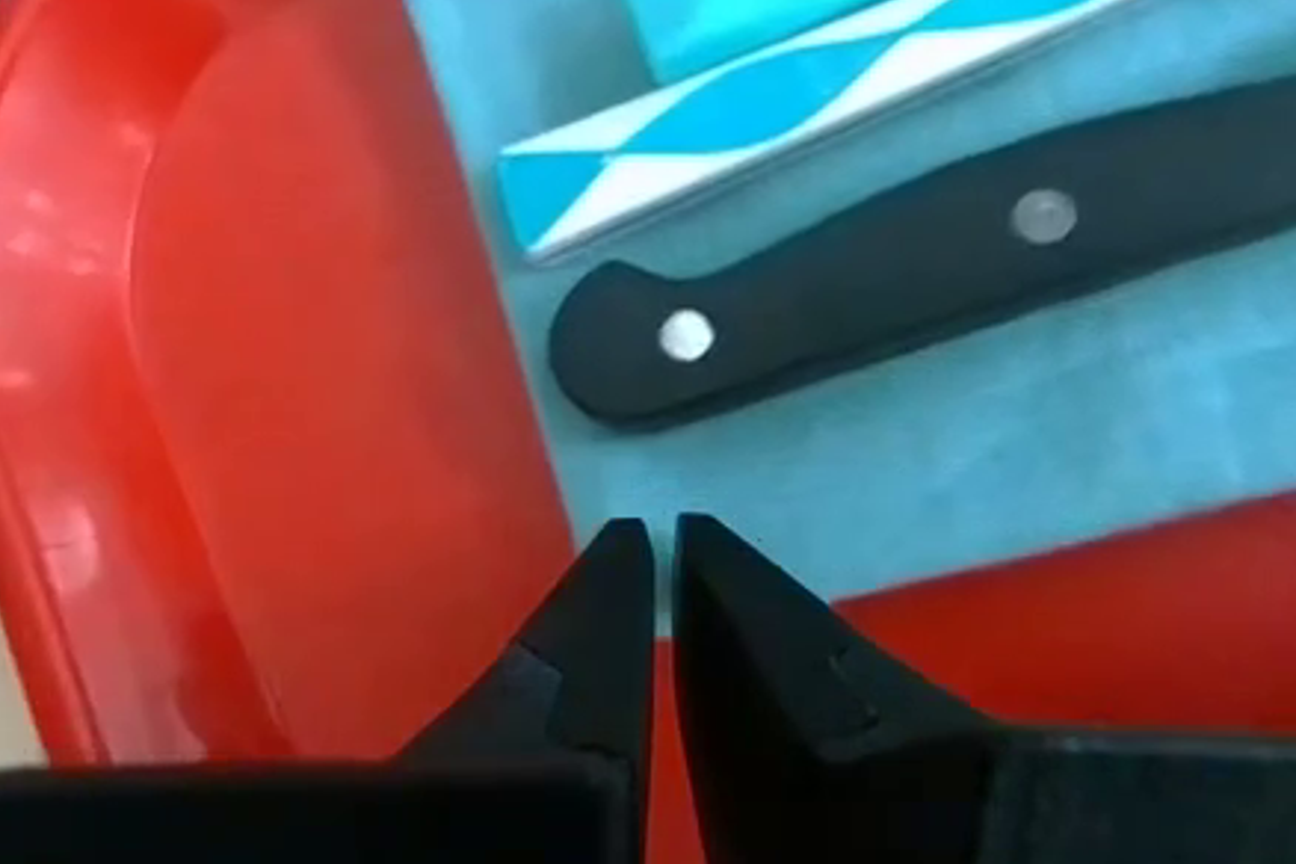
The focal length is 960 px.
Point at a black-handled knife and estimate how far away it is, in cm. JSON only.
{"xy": [1152, 184], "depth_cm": 9.6}
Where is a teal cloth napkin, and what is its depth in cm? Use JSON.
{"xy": [1276, 368], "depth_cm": 9.8}
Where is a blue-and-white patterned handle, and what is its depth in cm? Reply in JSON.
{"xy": [646, 152], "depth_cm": 10.9}
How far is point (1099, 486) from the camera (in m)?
0.103
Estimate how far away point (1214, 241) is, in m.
0.095
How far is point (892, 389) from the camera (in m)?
0.107
